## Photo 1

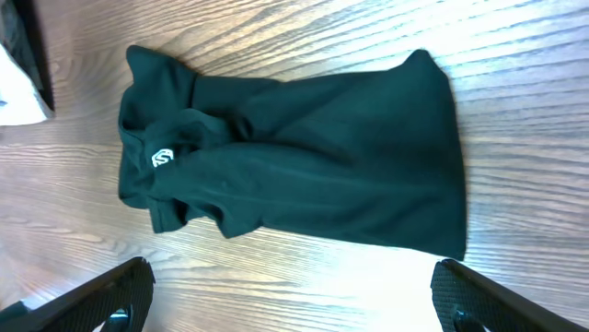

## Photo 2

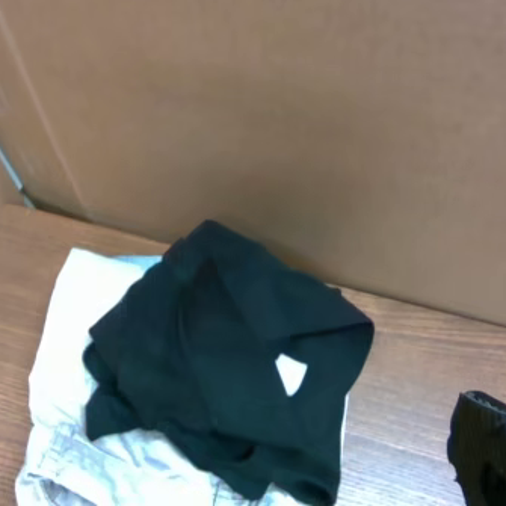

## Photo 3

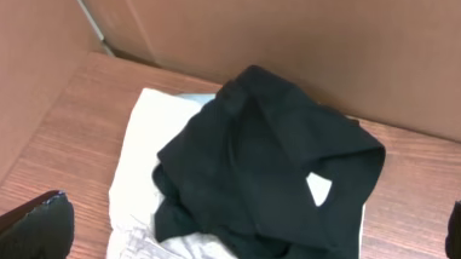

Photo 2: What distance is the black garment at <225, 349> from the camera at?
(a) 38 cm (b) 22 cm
a
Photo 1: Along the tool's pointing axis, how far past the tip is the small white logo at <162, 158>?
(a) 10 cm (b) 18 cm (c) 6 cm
b
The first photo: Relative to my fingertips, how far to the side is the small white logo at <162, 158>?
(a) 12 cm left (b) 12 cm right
a
